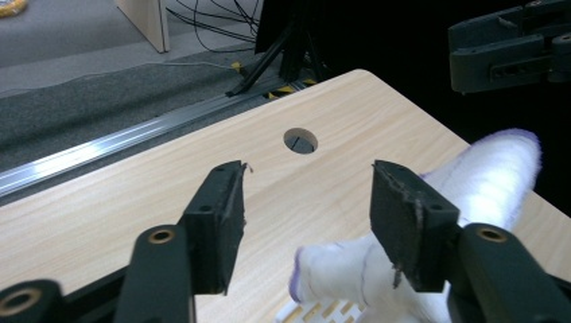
the towel at pixel (486, 182) camera depth - 0.4 ft
nearer of point (179, 209) and point (286, 30) - point (179, 209)
point (186, 65) depth estimate - 4.9 ft
point (34, 159) depth - 3.2 ft
measured distance the towel at pixel (486, 182) to point (286, 30) - 4.4 ft
dist point (74, 104) to point (179, 209) - 3.8 ft
point (74, 104) depth (from camera) - 3.8 ft
